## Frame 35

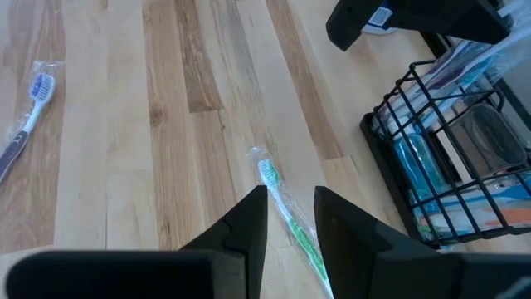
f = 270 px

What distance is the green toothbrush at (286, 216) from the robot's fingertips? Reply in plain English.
Right now, the green toothbrush at (286, 216) is 6.6 inches from the gripper tips.
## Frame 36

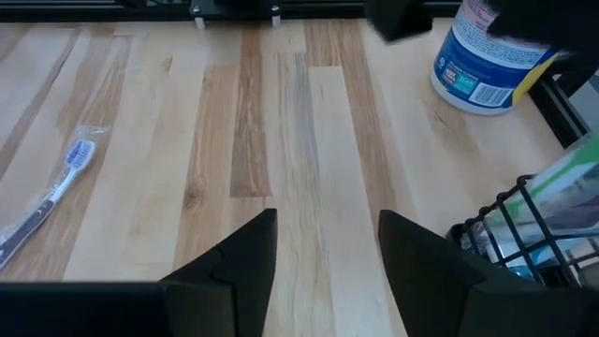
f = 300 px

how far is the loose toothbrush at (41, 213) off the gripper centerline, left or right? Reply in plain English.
Seen from the wrist camera, the loose toothbrush at (41, 213) is offset from the fingertips by 9.6 inches left.
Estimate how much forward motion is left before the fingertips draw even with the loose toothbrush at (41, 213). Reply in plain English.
Depth-wise, along the approach, the loose toothbrush at (41, 213) lies in front of the fingers by 5.6 inches.
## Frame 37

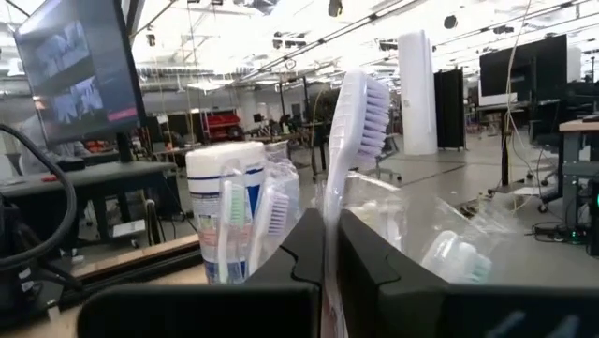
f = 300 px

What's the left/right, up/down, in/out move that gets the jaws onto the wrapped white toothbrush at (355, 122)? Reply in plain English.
My fingers reach the wrapped white toothbrush at (355, 122) once I move 0.3 inches right, 1.4 inches up and 0.0 inches forward.
